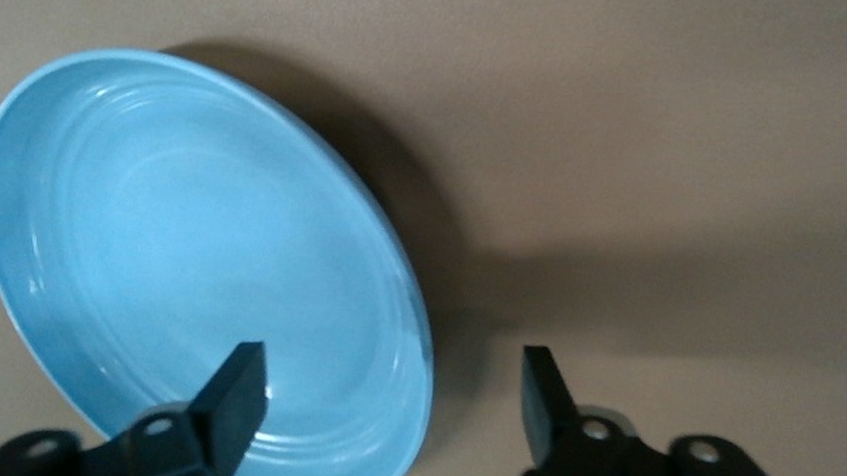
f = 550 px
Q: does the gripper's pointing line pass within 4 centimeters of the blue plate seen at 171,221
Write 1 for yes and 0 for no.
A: 0
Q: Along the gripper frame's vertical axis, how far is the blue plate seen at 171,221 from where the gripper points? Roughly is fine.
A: up: 0.03 meters
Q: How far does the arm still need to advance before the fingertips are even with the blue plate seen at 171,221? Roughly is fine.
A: 0.06 meters
